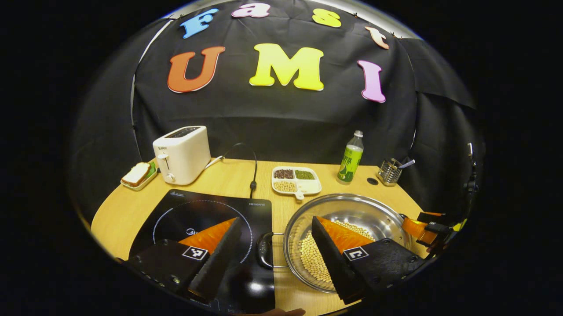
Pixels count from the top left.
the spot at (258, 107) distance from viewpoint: 58.9 centimetres
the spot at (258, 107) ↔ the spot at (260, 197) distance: 45.2 centimetres
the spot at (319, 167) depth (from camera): 54.1 centimetres
